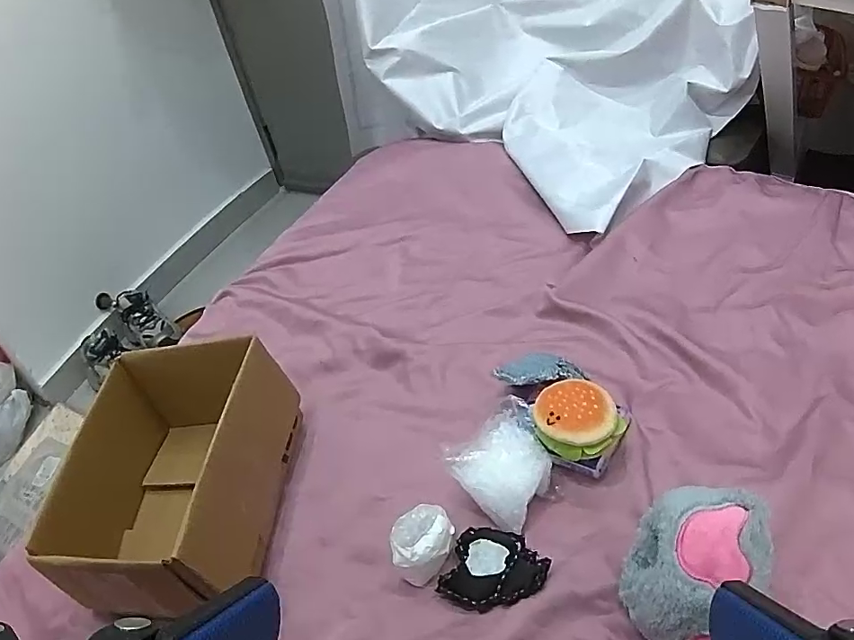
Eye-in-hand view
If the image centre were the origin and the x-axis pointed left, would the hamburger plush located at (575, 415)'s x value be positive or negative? negative
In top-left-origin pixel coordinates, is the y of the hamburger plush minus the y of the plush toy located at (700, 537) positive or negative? negative
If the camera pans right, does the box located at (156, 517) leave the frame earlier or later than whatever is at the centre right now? earlier
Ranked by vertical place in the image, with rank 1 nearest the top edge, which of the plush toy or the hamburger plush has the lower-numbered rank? the hamburger plush
